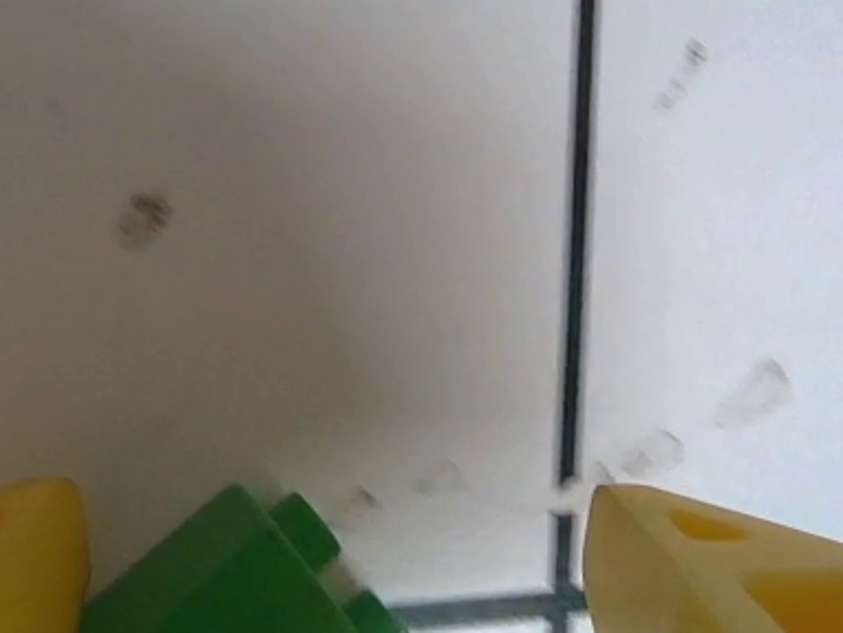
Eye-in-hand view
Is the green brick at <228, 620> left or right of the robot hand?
left
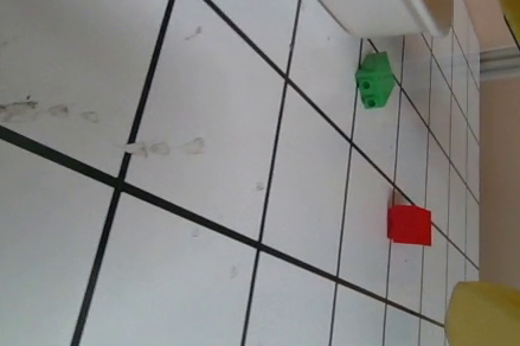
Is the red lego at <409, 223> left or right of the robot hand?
right
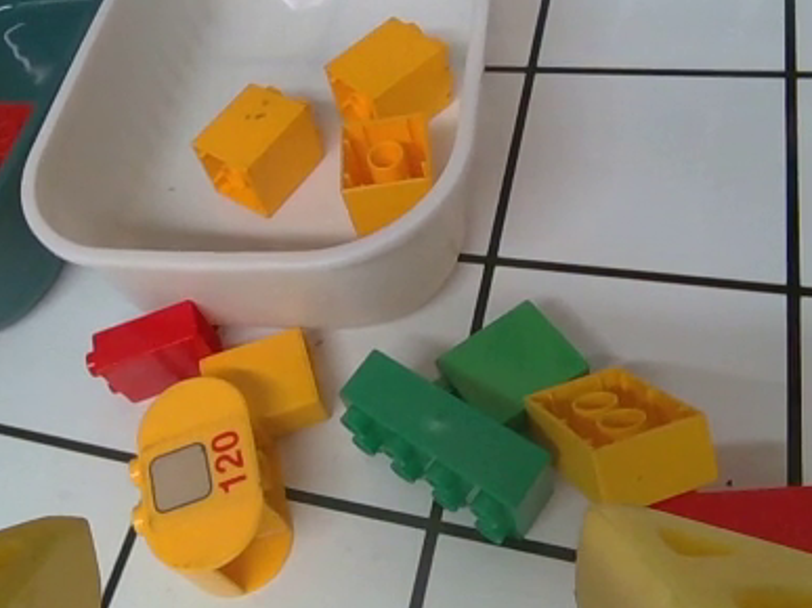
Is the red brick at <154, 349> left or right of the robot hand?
left
